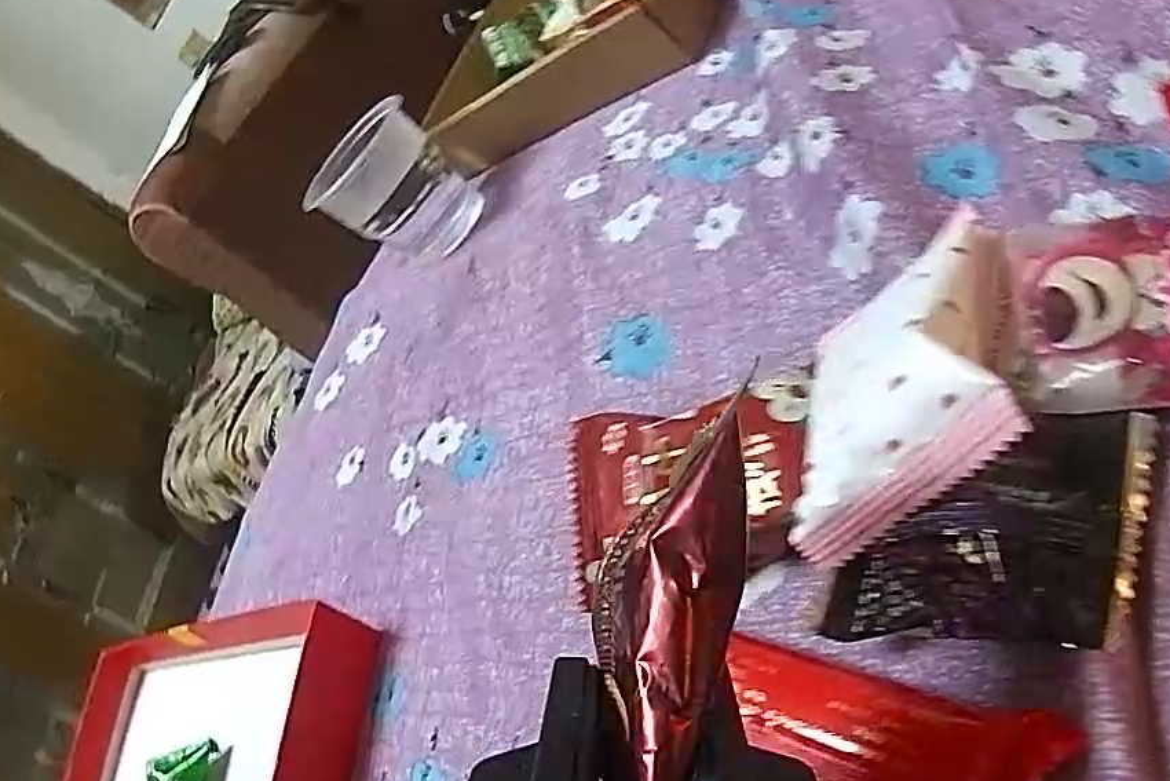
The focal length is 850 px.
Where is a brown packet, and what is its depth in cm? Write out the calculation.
Location: (669, 590)
Edge pixels: (596, 658), (722, 684)
Size in the image = √((722 − 596)² + (684 − 658)²) = 129 px
Actual size ≈ 1.6 cm
Depth = focal length × actual size ÷ size in the image = 850 × 1.6 ÷ 129 = 10.5 cm
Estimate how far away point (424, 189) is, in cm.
41.4
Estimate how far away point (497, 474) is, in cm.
29.5
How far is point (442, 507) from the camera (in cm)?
30.8
